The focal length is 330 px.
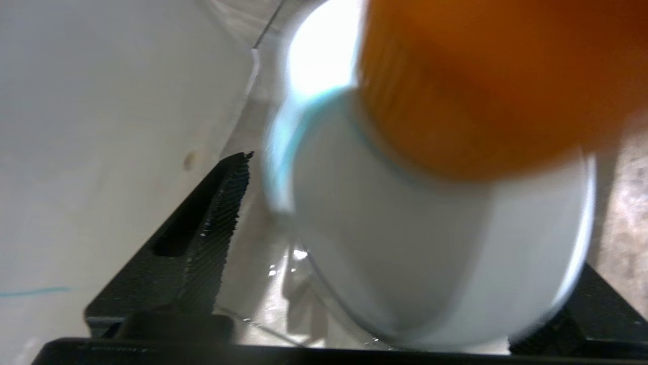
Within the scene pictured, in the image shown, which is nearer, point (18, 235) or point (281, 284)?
point (18, 235)

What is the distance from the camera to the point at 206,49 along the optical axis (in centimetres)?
25.1

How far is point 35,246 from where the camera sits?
16.8 centimetres

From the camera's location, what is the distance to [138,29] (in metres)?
0.195

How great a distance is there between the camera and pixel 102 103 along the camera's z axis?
7.24 inches

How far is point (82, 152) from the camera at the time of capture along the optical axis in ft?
0.589

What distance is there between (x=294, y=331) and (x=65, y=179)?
0.623 feet

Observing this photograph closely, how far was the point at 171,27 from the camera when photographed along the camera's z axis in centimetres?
21.6

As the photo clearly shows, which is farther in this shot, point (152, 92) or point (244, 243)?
point (244, 243)

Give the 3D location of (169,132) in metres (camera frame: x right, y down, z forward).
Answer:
(-0.117, -0.037, 0.234)

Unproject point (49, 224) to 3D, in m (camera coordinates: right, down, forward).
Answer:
(-0.152, 0.023, 0.172)

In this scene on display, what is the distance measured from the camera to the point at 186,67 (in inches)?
9.31

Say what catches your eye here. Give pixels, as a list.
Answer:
- orange cap (481, 81)

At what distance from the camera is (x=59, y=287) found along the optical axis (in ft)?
0.602

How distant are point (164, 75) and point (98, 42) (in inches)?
1.82

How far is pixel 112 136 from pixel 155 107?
0.119 ft

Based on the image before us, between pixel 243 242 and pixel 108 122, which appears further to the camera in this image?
pixel 243 242

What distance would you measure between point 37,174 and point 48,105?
36 millimetres
